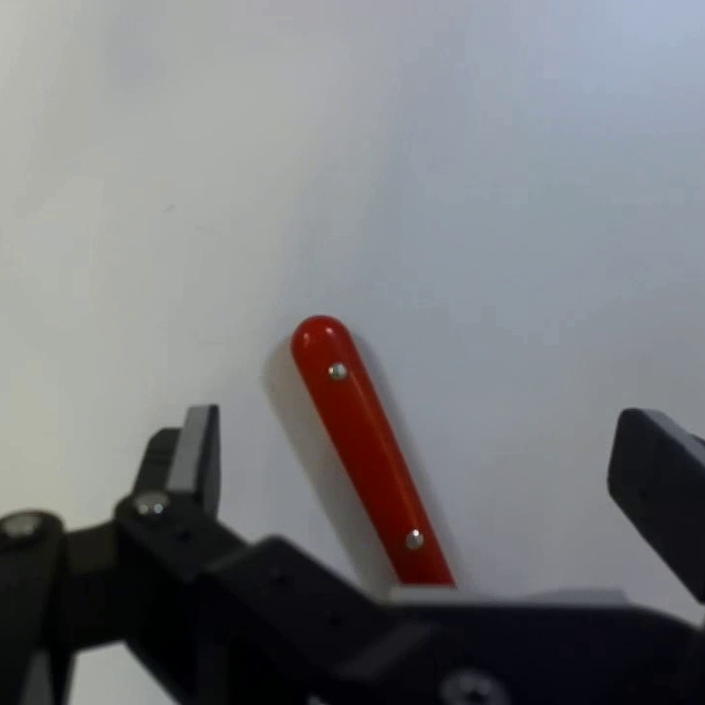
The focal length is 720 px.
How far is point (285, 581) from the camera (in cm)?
9.2
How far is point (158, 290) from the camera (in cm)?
20.8
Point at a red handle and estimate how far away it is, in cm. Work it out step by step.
Position in the image: (322, 349)
Edge pixels: (345, 467), (397, 443)
Size in pixels = √((397 − 345)² + (467 − 443)²) = 57 px
Actual size ≈ 1.6 cm
Distance = focal length × actual size / size in pixels = 720 × 1.6 / 57 = 20.2 cm
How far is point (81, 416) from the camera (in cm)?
20.6
